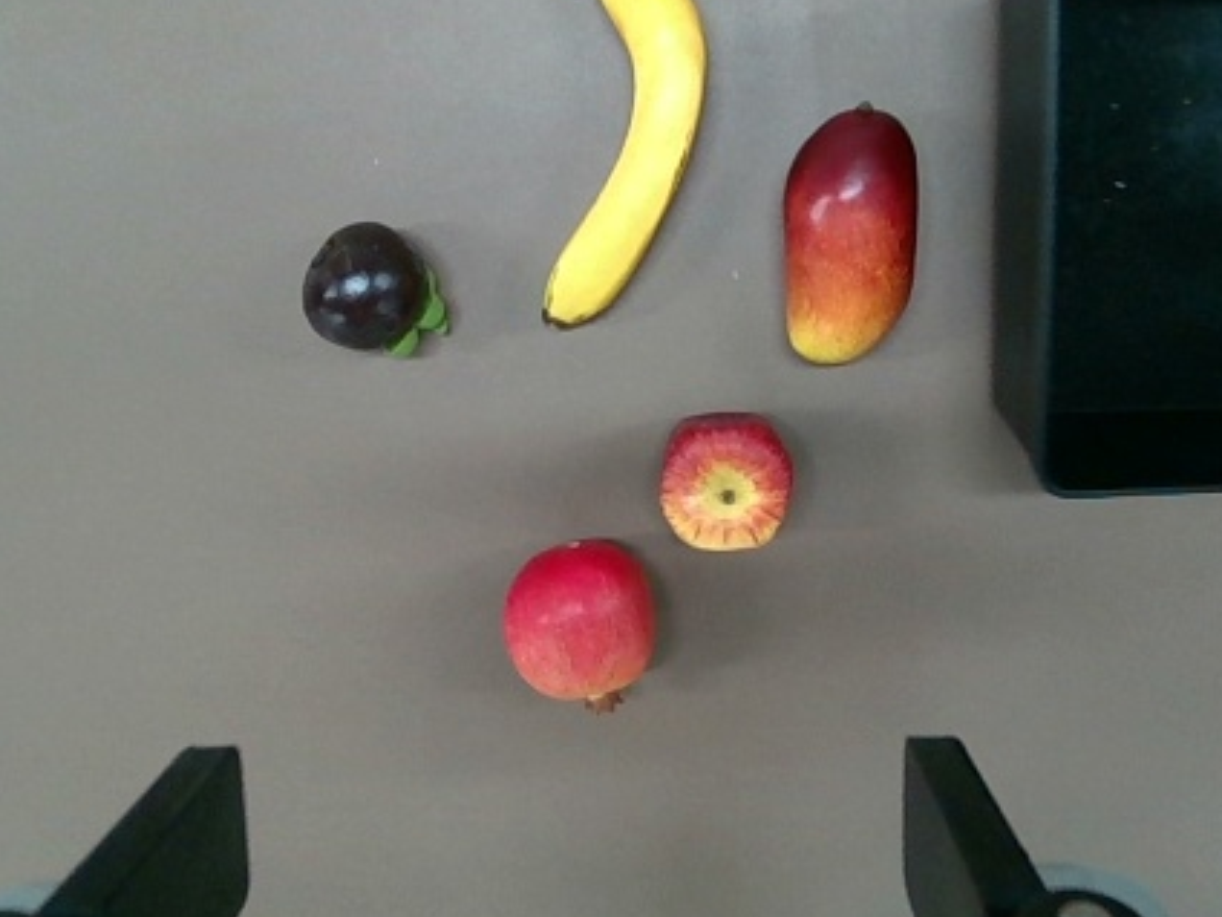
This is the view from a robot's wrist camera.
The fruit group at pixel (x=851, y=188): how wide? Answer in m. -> About 0.060 m
